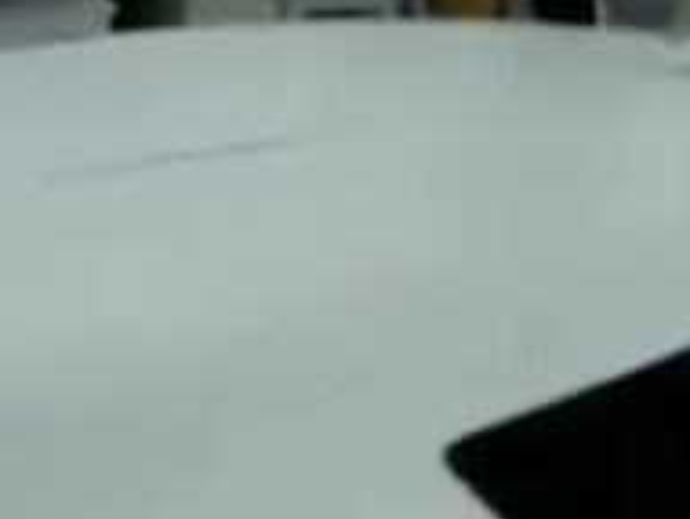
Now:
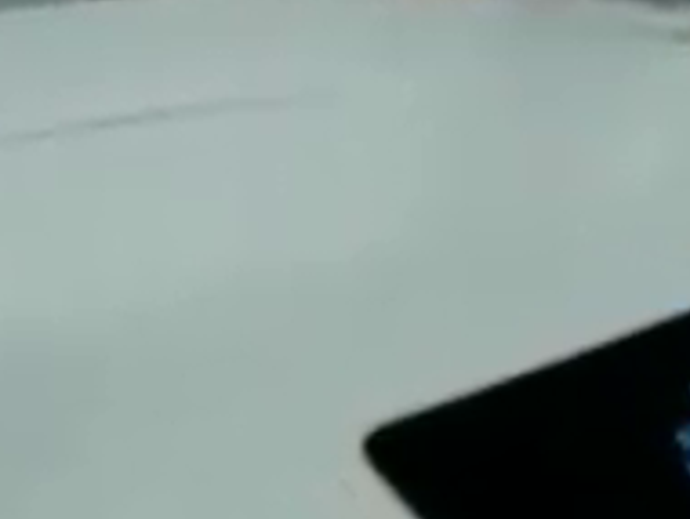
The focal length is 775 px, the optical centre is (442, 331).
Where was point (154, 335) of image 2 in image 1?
[225, 364]
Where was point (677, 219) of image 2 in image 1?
out of view
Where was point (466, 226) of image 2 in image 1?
[504, 263]
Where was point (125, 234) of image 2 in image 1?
[184, 268]
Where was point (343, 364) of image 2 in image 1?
[403, 391]
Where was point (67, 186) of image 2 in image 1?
[121, 222]
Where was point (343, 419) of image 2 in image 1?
[408, 440]
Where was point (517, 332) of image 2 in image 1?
[558, 360]
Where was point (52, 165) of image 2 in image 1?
[104, 200]
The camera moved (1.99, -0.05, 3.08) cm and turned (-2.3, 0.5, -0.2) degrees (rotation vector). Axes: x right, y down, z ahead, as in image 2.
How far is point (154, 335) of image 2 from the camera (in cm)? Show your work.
In image 1: (225, 364)
Lens distortion: too large to triangulate
Estimated depth ≈ 31.5 cm
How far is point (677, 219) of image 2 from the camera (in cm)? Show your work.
In image 1: out of view, so can't triangulate
Estimated depth ≈ 49.4 cm
